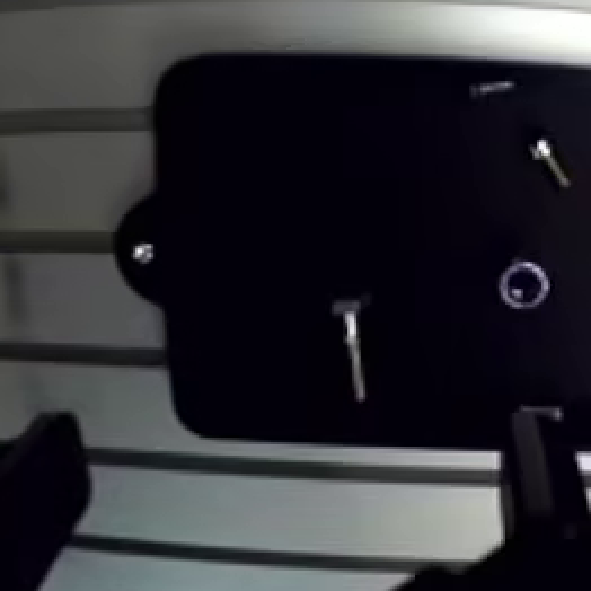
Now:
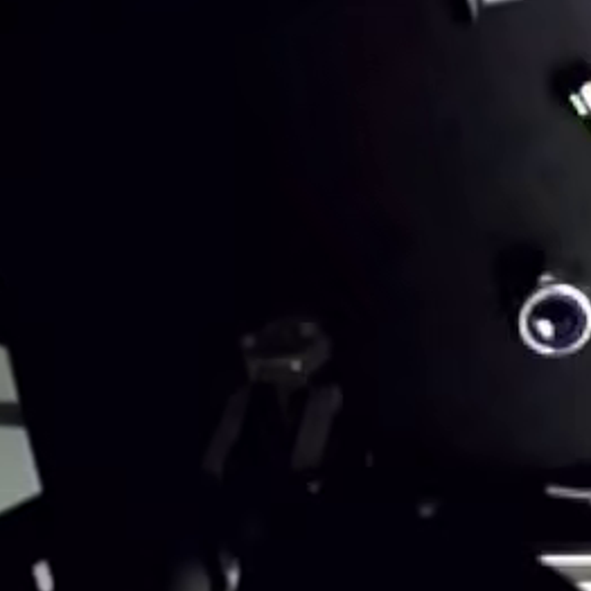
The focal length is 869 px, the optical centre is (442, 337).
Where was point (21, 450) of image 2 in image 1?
[158, 385]
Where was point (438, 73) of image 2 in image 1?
[452, 133]
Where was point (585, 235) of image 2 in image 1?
[540, 233]
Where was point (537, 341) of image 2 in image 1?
[512, 299]
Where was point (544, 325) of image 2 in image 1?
[516, 291]
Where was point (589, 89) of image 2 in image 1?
[542, 143]
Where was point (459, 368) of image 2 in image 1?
[462, 321]
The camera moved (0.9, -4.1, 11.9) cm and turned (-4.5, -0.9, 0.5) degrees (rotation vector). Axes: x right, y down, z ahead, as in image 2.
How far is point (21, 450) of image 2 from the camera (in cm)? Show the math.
Same point in image 1: (158, 385)
Lens distortion: too large to triangulate
Estimated depth ≈ 23.7 cm
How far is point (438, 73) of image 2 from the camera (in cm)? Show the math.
Same point in image 1: (452, 133)
Lens distortion: too large to triangulate
Estimated depth ≈ 18.3 cm
